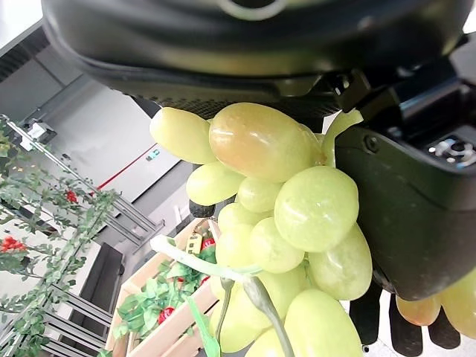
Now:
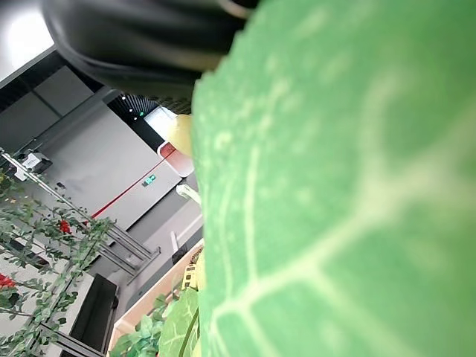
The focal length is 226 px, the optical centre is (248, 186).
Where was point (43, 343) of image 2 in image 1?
[54, 301]
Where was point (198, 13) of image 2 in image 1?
on the gripper
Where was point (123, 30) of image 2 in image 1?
on the gripper
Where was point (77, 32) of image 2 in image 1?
on the gripper
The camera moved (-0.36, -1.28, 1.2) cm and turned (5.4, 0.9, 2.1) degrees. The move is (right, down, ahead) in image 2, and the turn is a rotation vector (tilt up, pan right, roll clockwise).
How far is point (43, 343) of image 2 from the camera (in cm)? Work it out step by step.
In image 1: (54, 301)
Lens distortion: small
Corrected for the turn = (54, 301) rotated by (-5.4, -0.9, -2.1) degrees = (41, 339)
Shift in y = 339 - 343 = -4 px, too small to triangulate
Depth ~ 84.5 cm
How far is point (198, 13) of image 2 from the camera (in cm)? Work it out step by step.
In image 1: it moves with the camera, so can't triangulate
Depth ~ 5.8 cm
